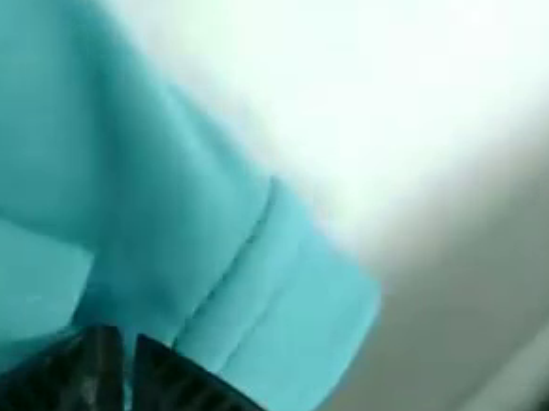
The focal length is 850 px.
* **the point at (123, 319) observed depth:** 135 mm
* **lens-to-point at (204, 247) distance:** 132 mm
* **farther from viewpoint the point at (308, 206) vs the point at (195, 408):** the point at (308, 206)
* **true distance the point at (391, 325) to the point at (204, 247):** 44 mm
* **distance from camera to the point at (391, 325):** 157 mm
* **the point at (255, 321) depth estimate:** 138 mm
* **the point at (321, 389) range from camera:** 148 mm
